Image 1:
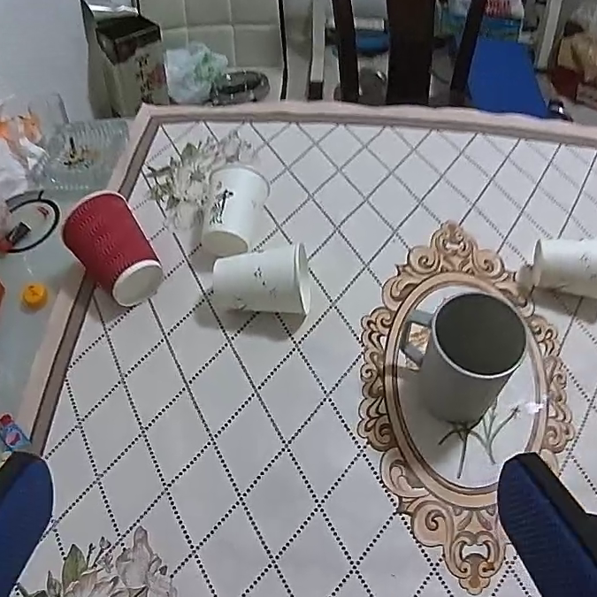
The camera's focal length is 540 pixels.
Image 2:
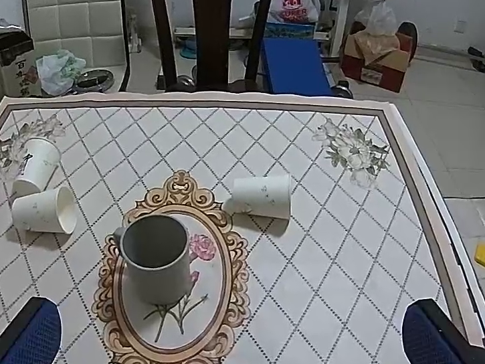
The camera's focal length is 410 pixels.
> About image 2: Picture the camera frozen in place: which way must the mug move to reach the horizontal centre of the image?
Right
